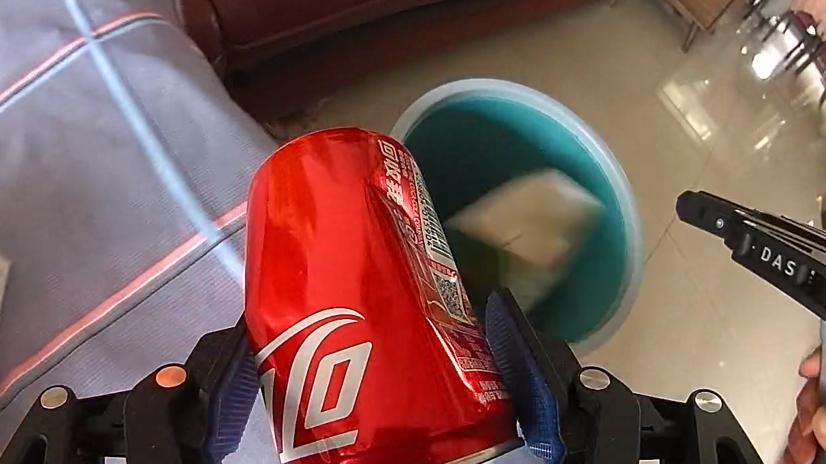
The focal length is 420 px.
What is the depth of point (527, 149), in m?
0.400
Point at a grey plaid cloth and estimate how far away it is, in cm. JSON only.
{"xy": [38, 108], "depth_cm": 18.1}
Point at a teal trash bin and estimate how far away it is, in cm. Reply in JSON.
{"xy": [473, 136], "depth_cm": 39.8}
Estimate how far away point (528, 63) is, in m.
1.037
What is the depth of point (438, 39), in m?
0.712
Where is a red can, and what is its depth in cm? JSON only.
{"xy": [378, 375], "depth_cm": 7.7}
